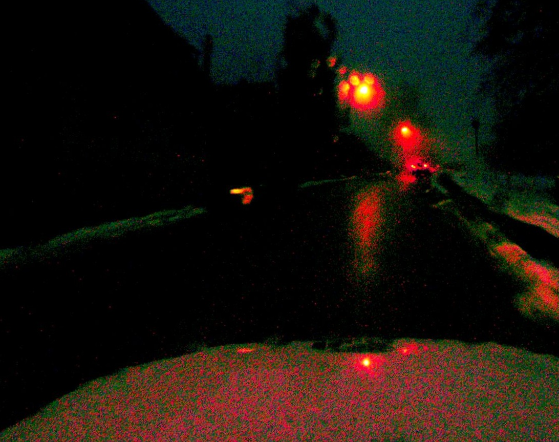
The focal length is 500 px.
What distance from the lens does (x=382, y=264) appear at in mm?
7027

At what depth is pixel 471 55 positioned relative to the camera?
39.1 feet

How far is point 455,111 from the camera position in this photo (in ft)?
52.9

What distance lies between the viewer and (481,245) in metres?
7.42

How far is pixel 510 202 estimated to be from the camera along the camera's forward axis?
12.1m

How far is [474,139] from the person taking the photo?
52.5 ft

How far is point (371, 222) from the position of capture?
436 inches

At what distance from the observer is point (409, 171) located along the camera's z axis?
45.5 metres
